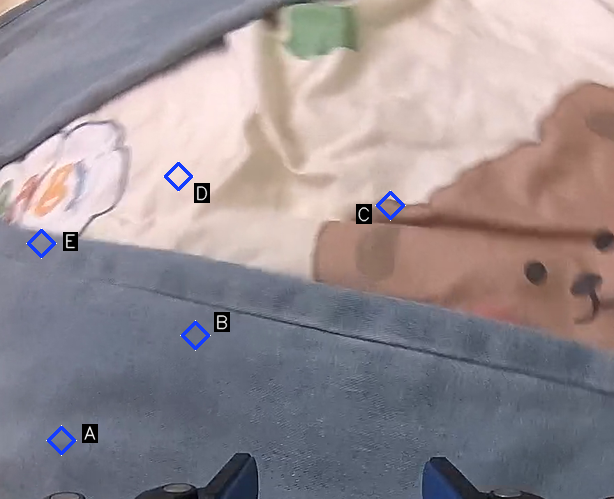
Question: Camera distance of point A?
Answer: I'd estimate 26.3 centimetres.

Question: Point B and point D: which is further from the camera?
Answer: point D

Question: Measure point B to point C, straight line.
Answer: They're about 11.9 centimetres apart.

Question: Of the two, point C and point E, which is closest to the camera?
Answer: Point C sits closer.

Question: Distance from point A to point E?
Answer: roughly 14.0 centimetres

